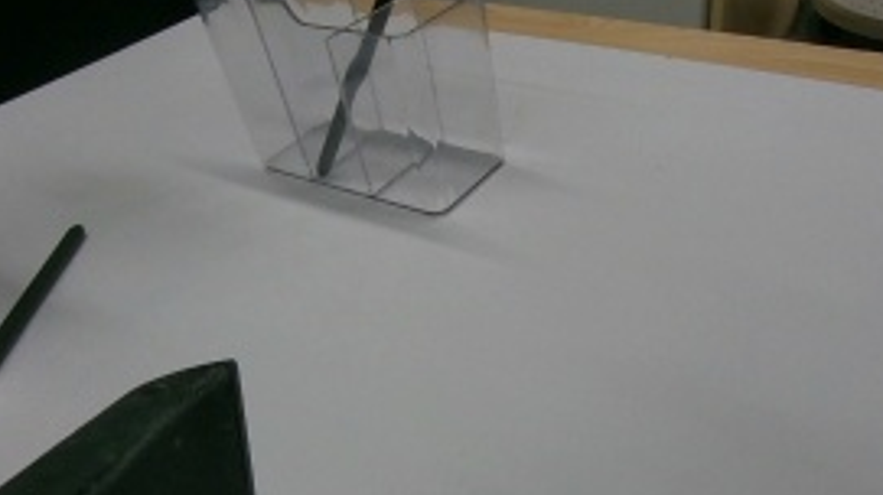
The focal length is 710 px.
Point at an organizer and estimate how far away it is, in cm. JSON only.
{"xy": [405, 102], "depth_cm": 29.4}
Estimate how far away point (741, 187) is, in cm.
32.8
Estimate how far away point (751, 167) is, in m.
0.339
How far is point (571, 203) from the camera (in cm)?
33.3
